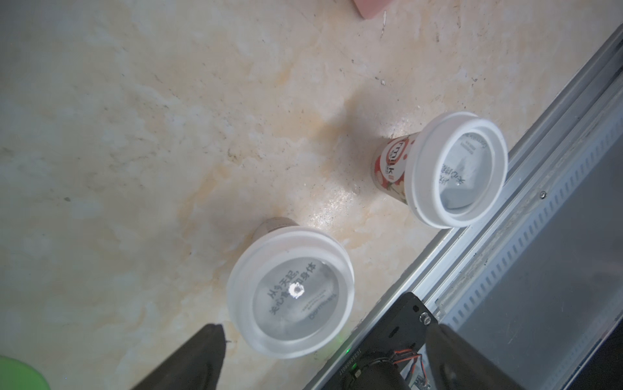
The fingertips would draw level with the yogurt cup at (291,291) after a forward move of 1 inch.
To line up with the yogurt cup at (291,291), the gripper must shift left.
